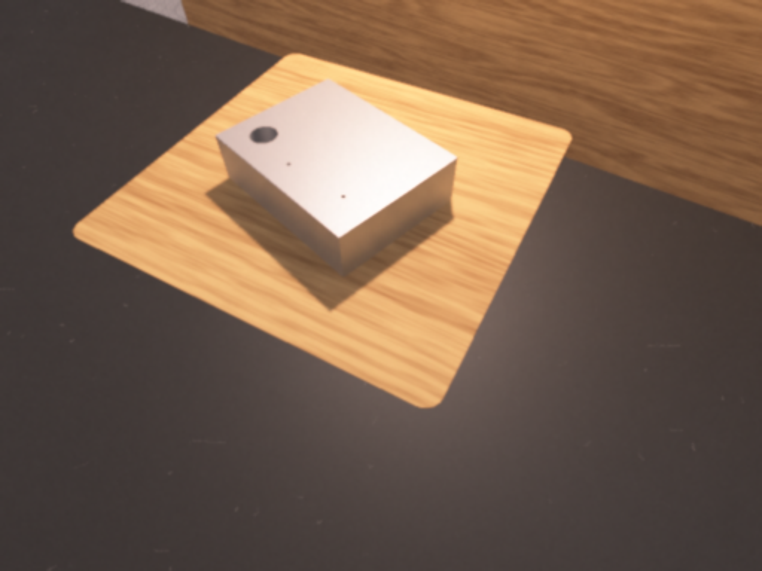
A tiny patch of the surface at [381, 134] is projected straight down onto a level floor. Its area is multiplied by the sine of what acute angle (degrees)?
90
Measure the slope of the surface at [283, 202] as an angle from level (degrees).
89
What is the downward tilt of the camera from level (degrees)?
53
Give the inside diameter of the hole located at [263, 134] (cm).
3.2
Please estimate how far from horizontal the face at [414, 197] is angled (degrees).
89
